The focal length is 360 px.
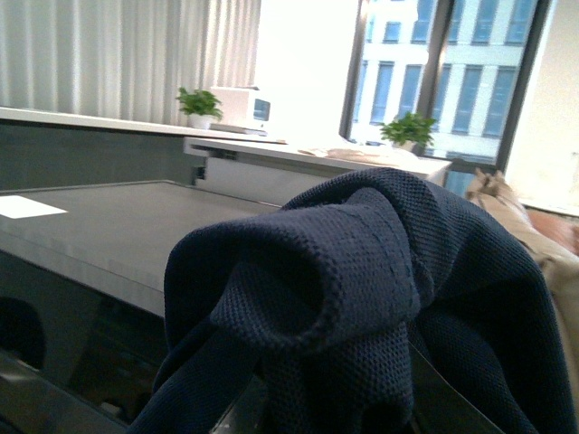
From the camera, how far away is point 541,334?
0.089 m

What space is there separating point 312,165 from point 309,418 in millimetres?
760

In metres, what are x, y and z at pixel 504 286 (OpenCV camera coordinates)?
(0.054, 0.016, 0.091)

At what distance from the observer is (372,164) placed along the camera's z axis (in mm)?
741

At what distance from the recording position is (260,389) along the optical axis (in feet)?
0.210

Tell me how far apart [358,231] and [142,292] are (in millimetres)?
321

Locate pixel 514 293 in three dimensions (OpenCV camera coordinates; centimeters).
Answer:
(5.7, 1.8, 9.0)

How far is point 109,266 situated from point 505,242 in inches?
14.63

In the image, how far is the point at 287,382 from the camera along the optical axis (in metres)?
0.061

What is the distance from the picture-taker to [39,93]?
1693 millimetres

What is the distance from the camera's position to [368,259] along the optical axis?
62 mm

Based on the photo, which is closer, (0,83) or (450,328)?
(450,328)

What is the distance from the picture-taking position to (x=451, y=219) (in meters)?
0.083

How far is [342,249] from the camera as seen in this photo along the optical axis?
0.060m

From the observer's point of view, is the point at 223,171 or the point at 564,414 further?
the point at 223,171
